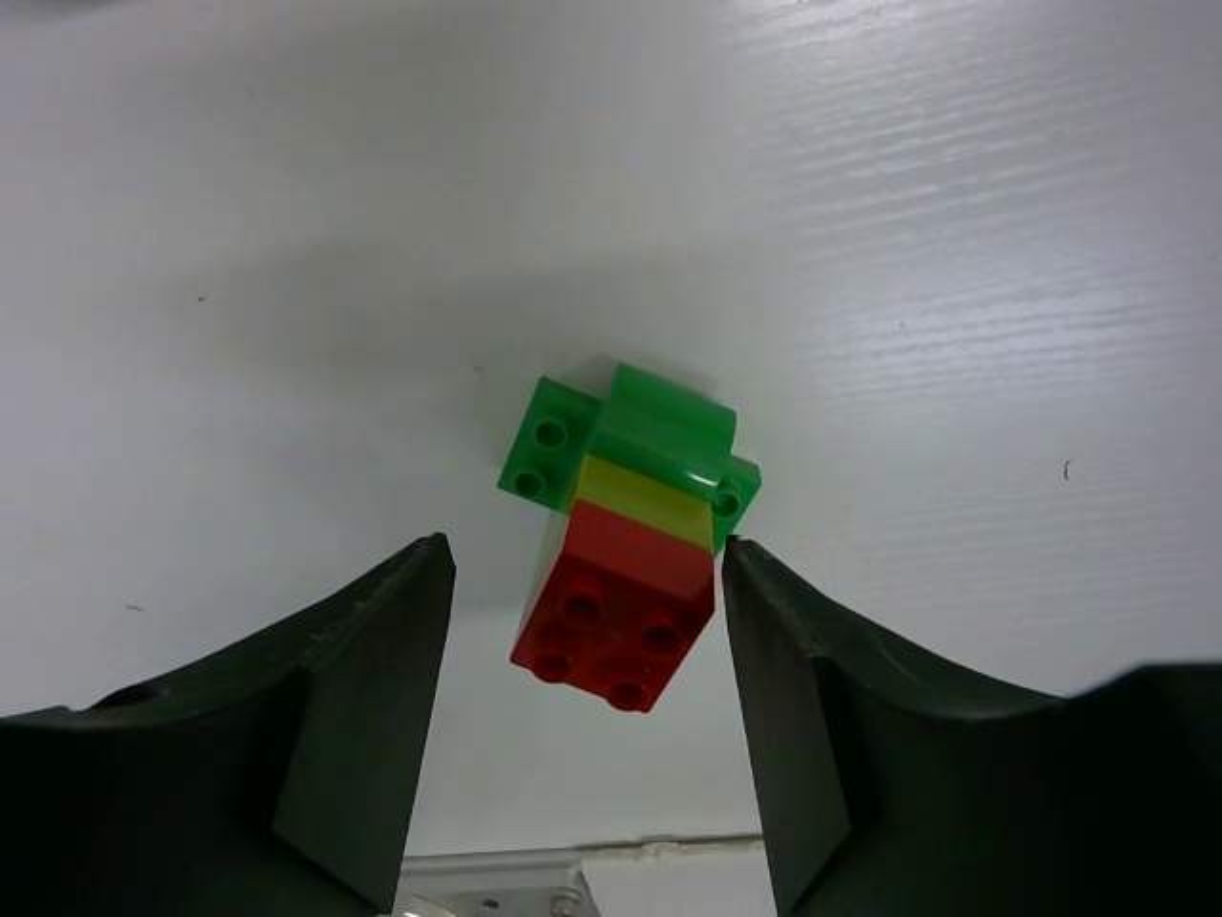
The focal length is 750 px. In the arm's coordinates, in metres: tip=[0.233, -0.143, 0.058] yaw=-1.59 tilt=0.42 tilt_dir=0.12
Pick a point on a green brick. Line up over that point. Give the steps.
Green brick: at (562, 415)
Going straight down, the gripper lands at: (584, 552)
Gap right in the image ≈ -0.010 m
Gap up in the image ≈ 0.009 m
Image right, in the arm's axes = (cos(yaw), sin(yaw)) = (cos(-1.59), sin(-1.59)) = (-0.019, -1.000)
Image up, in the arm's axes = (-sin(yaw), cos(yaw)) = (1.000, -0.019)
Move = gap right × image right + gap up × image up = -0.010 × (-0.019, -1.000) + 0.009 × (1.000, -0.019) = (0.009, 0.010) m
Goal = tip + move = (0.233, -0.143) + (0.009, 0.010) = (0.242, -0.133) m
Distance to move = √(0.009² + 0.010²) = 0.013 m
Lined up to begin with (within 0.02 m)? 0.013 < 0.02, so yes
